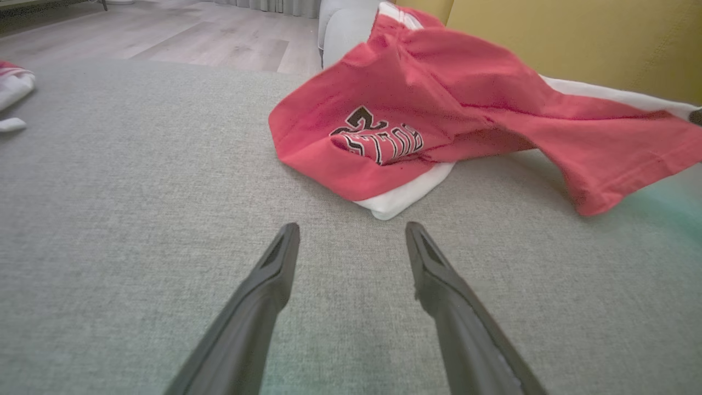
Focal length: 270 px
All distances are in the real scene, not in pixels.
Input: Could you work out the distance between the point at (56, 181) and the point at (575, 185)? No need to be exact. Spell it out.
Output: Thirty-four centimetres.
Input: the point at (588, 154) further than 30 centimetres from cam
Output: No.
Input: Distance of the point at (140, 110) from the lens? No need to be exact. Spell it out.
Output: Twenty-one centimetres.
Input: Are the camera and the point at (484, 242) separated by more than 20 centimetres?
Output: No.
Input: Depth reading at the point at (56, 181)? No need to be exact. Spell it out.
Output: Fifteen centimetres.
